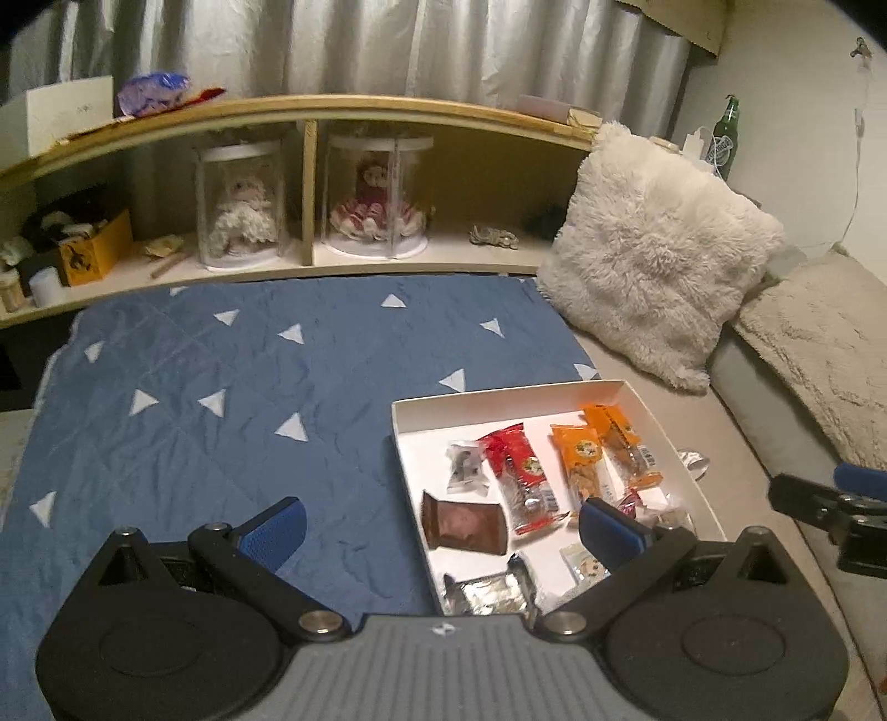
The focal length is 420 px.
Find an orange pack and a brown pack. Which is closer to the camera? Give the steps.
Orange pack: pixel (580, 458), depth ≈ 44.7 cm
Brown pack: pixel (463, 522), depth ≈ 39.1 cm
Comparison: 39.1 < 44.7
Answer: brown pack
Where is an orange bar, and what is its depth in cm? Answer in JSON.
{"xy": [624, 444], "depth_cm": 47.2}
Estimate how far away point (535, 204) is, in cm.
92.4
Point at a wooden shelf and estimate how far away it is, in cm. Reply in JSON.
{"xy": [333, 261], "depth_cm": 66.4}
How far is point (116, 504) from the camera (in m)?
0.320
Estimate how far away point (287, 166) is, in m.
0.572
